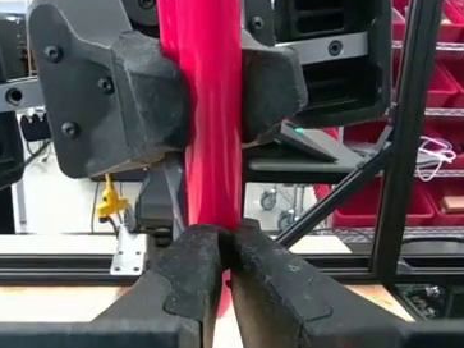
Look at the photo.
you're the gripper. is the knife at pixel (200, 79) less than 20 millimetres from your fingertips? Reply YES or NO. NO
